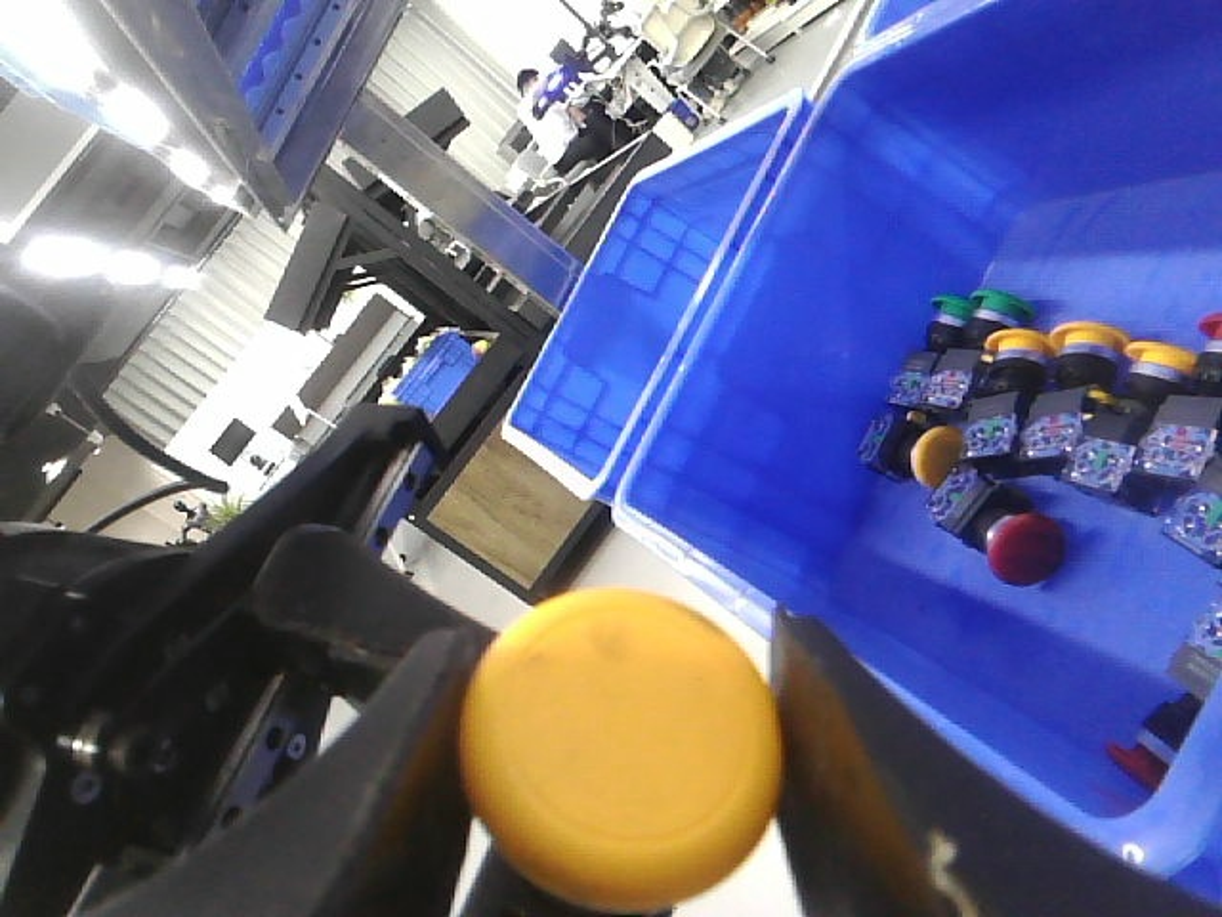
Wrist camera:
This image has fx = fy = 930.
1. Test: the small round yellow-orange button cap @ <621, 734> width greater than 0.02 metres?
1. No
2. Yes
2
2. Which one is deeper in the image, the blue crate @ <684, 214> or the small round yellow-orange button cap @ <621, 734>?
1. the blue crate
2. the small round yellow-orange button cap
1
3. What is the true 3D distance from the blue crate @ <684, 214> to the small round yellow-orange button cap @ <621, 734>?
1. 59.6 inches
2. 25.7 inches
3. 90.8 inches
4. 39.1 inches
4
